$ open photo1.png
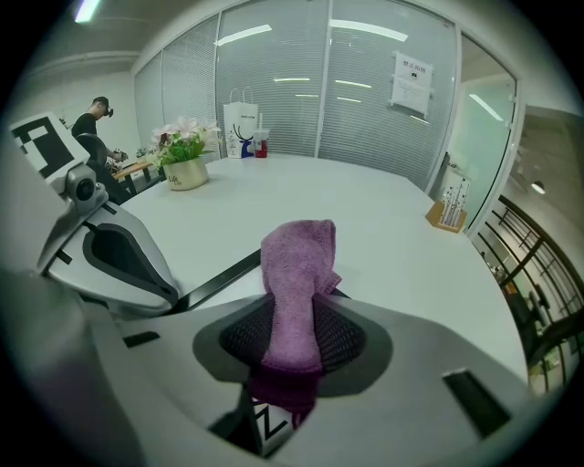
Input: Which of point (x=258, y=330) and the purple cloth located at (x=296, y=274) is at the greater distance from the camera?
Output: purple cloth located at (x=296, y=274)
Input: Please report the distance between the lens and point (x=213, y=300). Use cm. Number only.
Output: 10.7
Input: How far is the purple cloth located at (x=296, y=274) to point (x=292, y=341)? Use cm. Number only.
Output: 5.1
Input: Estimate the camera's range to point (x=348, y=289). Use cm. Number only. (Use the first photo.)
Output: 13.2
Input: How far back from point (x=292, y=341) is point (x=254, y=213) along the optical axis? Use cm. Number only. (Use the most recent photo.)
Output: 15.5
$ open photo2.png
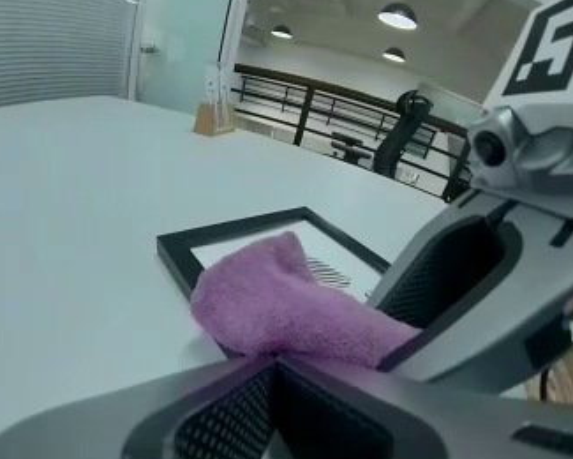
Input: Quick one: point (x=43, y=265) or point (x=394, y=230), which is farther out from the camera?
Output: point (x=394, y=230)
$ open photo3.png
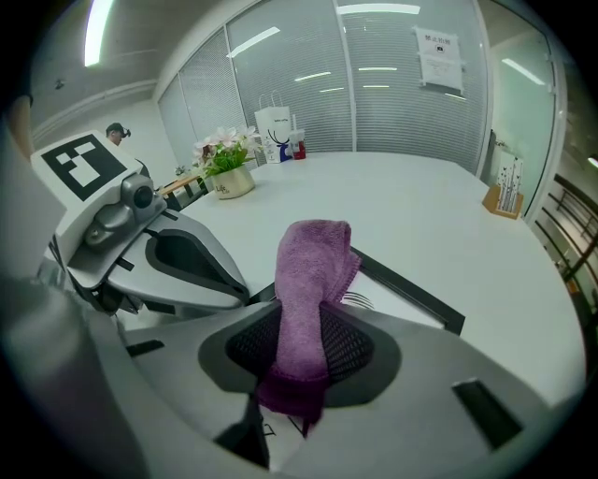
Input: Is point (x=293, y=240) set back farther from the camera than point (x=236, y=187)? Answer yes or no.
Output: No.
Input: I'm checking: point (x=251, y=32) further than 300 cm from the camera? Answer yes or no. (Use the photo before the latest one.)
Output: Yes.
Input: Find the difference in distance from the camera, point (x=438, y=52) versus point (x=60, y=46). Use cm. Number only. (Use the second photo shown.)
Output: 272.5
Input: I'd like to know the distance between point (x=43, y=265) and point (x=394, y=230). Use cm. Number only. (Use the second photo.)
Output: 33.0
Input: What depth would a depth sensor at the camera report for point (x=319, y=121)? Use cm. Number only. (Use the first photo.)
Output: 102.5
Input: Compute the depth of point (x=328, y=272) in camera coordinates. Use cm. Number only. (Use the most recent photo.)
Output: 11.5
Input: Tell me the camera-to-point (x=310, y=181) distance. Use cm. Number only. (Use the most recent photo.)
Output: 37.5
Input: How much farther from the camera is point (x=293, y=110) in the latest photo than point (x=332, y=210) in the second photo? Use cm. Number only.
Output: 77.2
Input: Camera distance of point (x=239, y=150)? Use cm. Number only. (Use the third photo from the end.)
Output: 65.1
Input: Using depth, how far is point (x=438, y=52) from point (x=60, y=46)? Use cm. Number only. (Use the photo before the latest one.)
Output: 492.1
